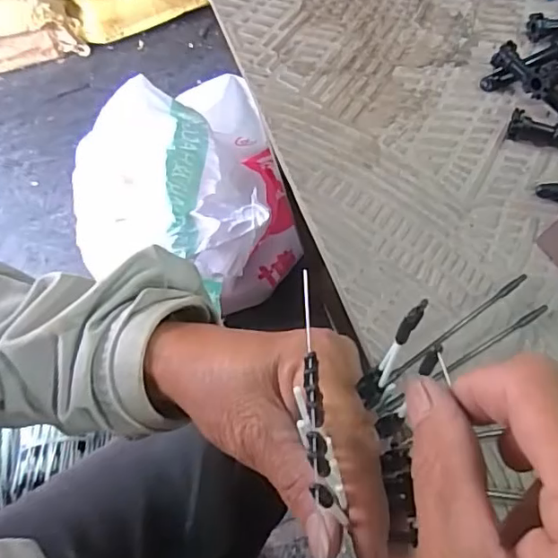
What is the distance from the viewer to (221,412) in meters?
0.238

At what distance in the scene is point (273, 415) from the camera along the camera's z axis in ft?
0.743

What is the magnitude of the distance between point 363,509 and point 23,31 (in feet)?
5.569

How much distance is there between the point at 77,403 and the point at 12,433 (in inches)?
30.84

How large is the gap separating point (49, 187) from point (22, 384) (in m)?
1.274

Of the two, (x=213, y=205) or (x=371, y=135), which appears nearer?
(x=371, y=135)

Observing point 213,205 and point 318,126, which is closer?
point 318,126

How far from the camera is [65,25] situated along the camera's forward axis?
5.119ft

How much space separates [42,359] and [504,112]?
0.999ft

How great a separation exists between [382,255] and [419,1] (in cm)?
23.0

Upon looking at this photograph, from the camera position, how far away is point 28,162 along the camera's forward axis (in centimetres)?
149.0

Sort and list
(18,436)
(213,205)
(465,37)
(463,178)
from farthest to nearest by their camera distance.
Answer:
(18,436) > (213,205) > (465,37) > (463,178)

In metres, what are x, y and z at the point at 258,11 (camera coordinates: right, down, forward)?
(-0.015, -0.214, 0.409)

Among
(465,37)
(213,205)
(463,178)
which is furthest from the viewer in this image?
(213,205)

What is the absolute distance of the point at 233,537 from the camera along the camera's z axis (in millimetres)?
583

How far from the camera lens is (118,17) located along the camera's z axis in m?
1.565

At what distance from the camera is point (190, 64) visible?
1.574 m

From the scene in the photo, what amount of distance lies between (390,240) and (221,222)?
333 mm

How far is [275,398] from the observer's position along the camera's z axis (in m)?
0.228

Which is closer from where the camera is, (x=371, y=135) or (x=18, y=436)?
(x=371, y=135)

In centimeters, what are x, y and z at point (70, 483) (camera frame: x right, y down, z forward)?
(-16.4, 16.2, 52.9)

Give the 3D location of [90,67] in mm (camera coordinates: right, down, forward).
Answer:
(-533, -628, 1622)

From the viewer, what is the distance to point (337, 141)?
0.349 m
